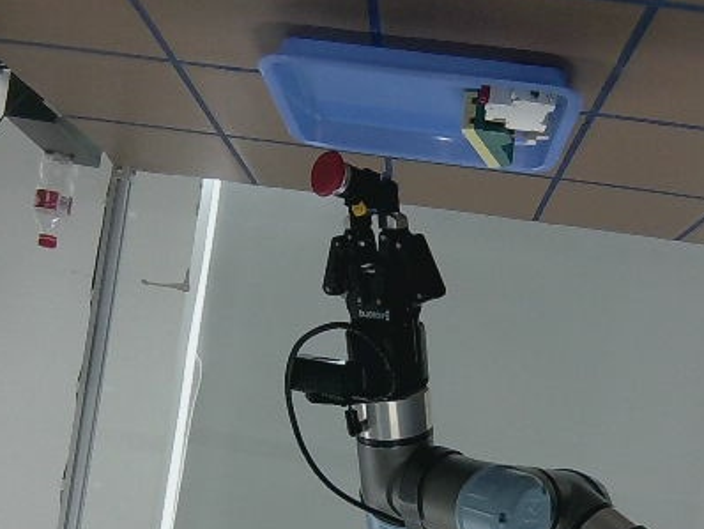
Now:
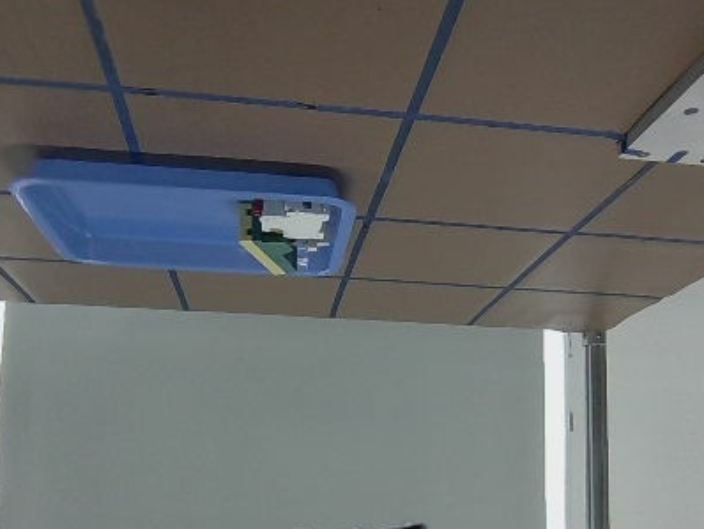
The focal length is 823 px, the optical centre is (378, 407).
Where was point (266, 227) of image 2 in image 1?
[489, 116]
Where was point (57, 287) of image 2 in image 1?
[279, 170]
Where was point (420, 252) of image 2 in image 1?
[639, 154]
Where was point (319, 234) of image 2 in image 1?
[541, 126]
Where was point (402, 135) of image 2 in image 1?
[643, 23]
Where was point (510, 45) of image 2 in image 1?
out of view
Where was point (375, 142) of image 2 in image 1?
[614, 30]
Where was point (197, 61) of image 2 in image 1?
out of view
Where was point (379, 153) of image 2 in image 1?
[615, 42]
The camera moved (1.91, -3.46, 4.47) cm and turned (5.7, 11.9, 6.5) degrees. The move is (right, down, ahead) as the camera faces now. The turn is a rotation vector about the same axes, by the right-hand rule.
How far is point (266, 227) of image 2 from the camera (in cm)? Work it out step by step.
In image 1: (489, 116)
Lens distortion: small
Corrected for the turn = (489, 116) rotated by (-5.7, -11.9, -6.5) degrees = (289, 205)
Shift in x = 289 - 266 = 23 px
Pixels from centre = 289 - 378 = -89 px
Depth = (focal length · move right - pixels from centre · move ahead) / shift = (823 · 1.91 - (-89) · 4.47) / 23 = (1571.93 - (-397.83)) / 23 = 1969.76 / 23 = 85.6 cm
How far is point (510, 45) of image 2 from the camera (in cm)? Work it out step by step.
In image 1: out of view, so can't triangulate
Depth ≈ 58.4 cm
